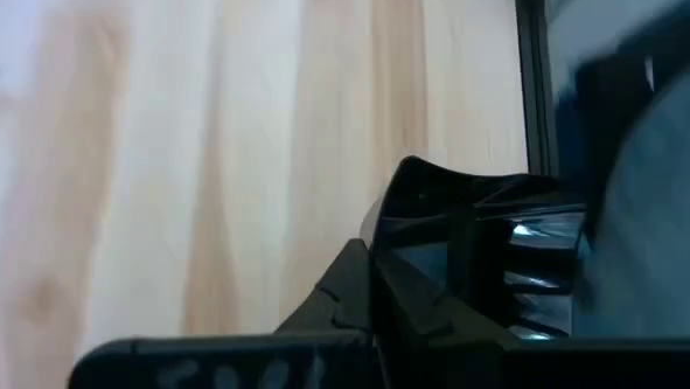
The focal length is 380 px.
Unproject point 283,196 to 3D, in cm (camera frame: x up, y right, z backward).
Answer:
(-0.1, -3.3, -20.0)

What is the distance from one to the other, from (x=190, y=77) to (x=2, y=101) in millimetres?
91

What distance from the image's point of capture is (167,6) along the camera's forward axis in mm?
207

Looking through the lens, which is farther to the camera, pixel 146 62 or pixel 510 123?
pixel 510 123

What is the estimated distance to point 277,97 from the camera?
209 millimetres

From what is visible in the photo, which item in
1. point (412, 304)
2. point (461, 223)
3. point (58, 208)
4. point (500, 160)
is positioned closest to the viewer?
point (412, 304)

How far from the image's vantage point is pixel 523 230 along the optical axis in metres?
0.132

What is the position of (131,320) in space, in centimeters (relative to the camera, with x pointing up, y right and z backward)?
(-6.0, -10.1, -17.6)

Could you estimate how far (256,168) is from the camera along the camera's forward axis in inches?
7.87

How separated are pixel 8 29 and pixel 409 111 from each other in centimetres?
21.7

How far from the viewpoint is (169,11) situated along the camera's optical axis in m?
0.207

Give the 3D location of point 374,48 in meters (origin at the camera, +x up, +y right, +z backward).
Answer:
(0.087, 0.017, -0.225)

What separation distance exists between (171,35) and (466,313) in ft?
0.693

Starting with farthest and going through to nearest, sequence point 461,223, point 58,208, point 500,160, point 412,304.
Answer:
point 500,160
point 58,208
point 461,223
point 412,304

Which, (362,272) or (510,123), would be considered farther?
(510,123)

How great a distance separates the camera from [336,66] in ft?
0.718

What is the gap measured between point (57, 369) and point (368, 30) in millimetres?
236

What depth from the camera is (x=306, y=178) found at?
20.4 centimetres

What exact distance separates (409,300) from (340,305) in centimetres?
1.3

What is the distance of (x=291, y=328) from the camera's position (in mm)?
60

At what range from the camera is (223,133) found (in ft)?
0.657

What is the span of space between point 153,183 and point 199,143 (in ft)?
0.101

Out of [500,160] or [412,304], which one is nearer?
[412,304]
